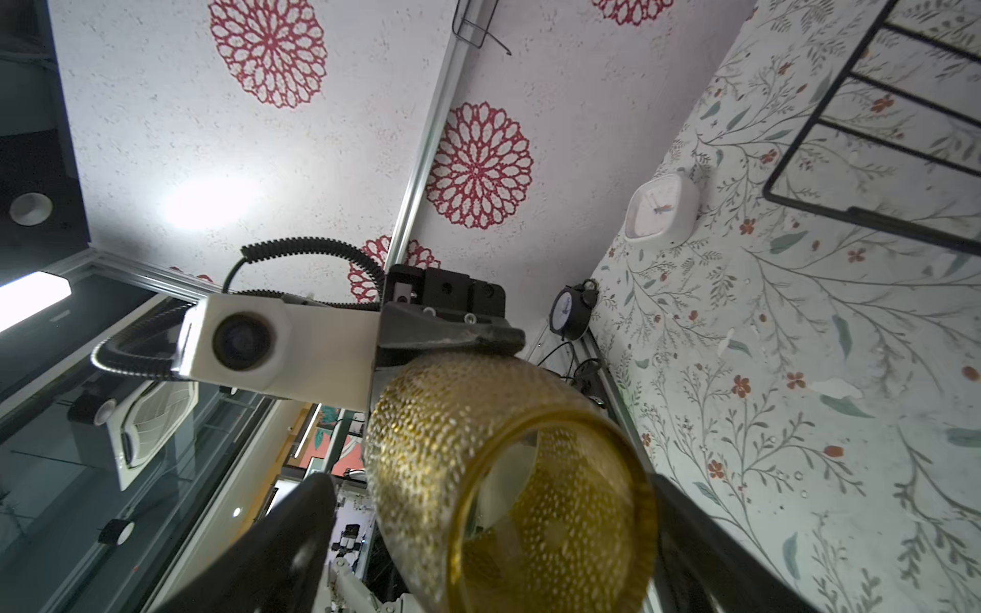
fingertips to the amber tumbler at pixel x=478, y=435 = 1.3 inches
